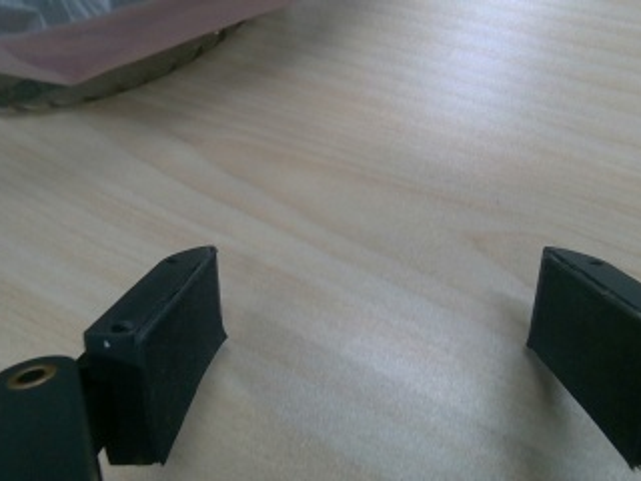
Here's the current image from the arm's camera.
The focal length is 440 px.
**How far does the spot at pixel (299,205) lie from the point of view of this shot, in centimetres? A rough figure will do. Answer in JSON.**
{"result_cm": 13}

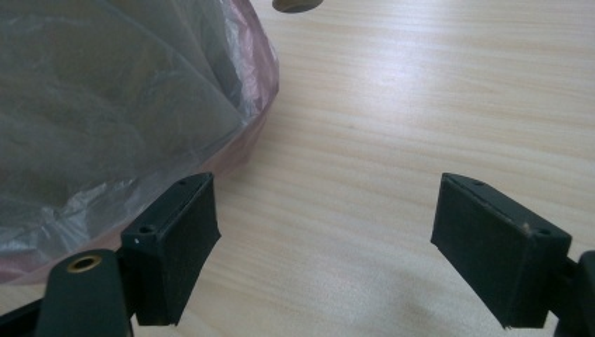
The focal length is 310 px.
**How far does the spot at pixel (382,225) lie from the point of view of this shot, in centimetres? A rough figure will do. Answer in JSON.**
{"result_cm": 15}

